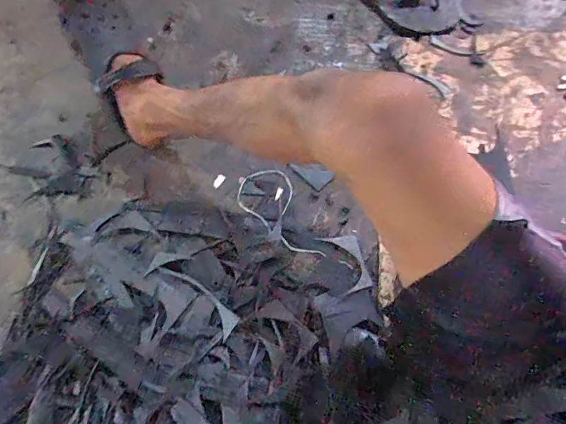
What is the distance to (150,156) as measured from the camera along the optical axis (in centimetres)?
69.8

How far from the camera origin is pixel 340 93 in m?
0.365

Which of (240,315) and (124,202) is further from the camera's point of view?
(124,202)

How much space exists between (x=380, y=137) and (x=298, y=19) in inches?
19.19

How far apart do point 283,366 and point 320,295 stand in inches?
4.51

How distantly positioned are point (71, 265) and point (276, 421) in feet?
1.296

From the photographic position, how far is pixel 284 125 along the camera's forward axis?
41.7 centimetres

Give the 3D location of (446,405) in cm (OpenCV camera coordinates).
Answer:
(18.5, 22.0, 46.4)

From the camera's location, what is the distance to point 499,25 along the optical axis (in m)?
0.733

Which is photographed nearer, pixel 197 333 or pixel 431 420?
pixel 431 420

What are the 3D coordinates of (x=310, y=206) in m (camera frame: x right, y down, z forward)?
(0.044, -0.009, 0.656)

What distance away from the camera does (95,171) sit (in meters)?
0.690

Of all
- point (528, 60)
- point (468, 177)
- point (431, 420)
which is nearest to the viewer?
point (468, 177)

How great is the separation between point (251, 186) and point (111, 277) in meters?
0.261

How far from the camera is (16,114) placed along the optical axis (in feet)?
2.380

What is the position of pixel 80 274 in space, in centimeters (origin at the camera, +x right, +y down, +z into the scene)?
(-31.9, 9.8, 63.9)

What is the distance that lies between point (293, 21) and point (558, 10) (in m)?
0.477

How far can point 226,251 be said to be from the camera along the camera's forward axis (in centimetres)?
63.7

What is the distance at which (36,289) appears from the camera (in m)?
0.638

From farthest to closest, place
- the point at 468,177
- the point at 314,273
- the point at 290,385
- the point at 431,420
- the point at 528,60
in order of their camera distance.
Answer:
the point at 528,60 > the point at 314,273 > the point at 290,385 > the point at 431,420 > the point at 468,177

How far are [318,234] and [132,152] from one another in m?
0.348

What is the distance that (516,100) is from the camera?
2.236 ft

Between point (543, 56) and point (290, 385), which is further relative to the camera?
point (543, 56)
